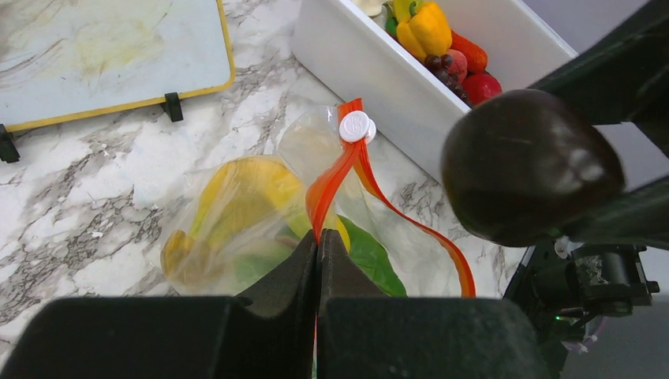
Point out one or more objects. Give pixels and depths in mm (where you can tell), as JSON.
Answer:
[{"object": "yellow pepper", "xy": [426, 28], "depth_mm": 514}, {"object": "green lettuce leaf", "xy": [373, 259]}, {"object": "zipper", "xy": [341, 170]}, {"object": "yellow banana", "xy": [245, 204]}, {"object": "white slider", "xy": [355, 127], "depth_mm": 159}, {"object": "dark rounded toy fruit", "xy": [526, 175], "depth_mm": 111}]

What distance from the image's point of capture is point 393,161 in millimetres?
505

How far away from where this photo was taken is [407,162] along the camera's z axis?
1.691 ft

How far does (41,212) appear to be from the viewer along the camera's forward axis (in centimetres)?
31.1

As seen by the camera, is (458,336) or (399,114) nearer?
(458,336)

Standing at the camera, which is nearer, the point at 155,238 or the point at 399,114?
the point at 155,238

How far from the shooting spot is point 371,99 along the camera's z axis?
0.460 meters

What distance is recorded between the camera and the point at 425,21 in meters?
0.513

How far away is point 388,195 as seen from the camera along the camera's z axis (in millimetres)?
478

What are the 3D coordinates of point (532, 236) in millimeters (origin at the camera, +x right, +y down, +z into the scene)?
(69, 15, 120)

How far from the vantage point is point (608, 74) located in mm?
142

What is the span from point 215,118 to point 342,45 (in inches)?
7.05

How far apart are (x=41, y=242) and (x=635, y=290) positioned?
61.3 centimetres

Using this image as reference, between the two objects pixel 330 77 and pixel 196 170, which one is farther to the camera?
pixel 330 77

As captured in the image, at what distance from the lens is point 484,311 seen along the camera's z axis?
0.108ft

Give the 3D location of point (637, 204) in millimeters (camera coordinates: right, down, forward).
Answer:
(96, 3, 109)

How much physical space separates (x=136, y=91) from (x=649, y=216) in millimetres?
409

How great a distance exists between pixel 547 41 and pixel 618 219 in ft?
1.837
